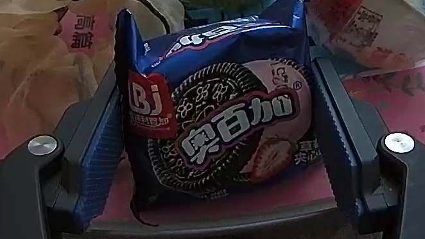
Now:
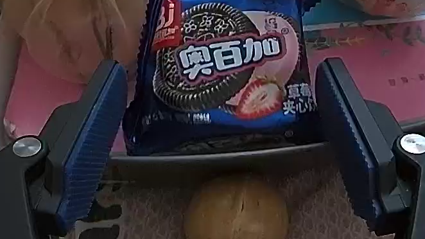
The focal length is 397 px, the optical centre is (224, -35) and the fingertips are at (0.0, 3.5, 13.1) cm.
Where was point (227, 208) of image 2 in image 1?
out of view
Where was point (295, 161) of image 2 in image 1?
[291, 226]
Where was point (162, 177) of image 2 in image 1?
out of view
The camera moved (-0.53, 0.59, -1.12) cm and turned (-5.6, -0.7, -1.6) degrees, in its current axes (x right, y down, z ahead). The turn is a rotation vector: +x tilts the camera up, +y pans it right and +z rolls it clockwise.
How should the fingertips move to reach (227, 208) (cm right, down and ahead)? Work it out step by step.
In image 1: out of view, so can't triangulate
Depth ≈ 10.1 cm
Right of the camera ≈ 0.1 cm
Down from the camera ≈ 7.1 cm
Offset = (right, down, depth) - fingertips = (0.1, 7.1, 10.1) - (0.0, 3.5, 13.1) = (0.1, 3.6, -3.0) cm
Would the fingertips close on that exact spot? no
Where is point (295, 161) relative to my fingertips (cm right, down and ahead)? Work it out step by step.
In image 1: (291, 226)
Lens distortion: too large to triangulate
Depth ≈ 11.2 cm
Right of the camera ≈ 2.2 cm
Down from the camera ≈ 6.1 cm
Offset = (right, down, depth) - fingertips = (2.2, 6.1, 11.2) - (0.0, 3.5, 13.1) = (2.2, 2.6, -1.9) cm
Would the fingertips close on that exact spot? no
